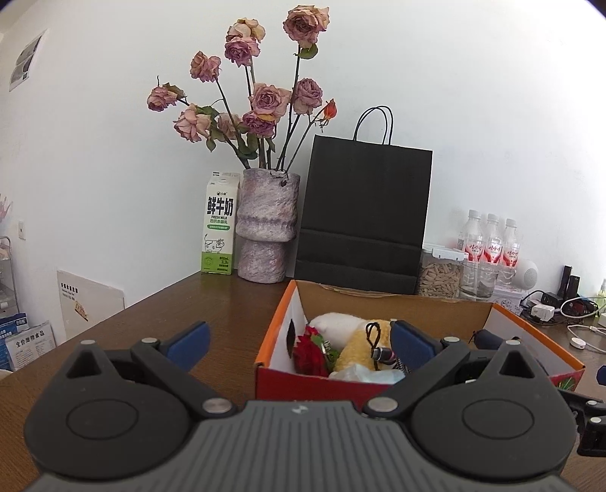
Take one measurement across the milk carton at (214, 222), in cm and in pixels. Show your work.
True size ≈ 7.4 cm
Edge pixels: (203, 221), (235, 224)
Apparent size = √((235 - 203)² + (224 - 221)²) = 32 px
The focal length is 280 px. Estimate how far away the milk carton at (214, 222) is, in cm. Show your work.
Distance = focal length · true size / apparent size = 280 · 7.4 / 32 = 64.8 cm
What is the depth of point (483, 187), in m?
0.612
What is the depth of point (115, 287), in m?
0.809
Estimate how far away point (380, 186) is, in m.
0.549
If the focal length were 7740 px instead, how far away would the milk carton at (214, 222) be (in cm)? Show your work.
Distance = focal length · true size / apparent size = 7740 · 7.4 / 32 = 1789.9 cm
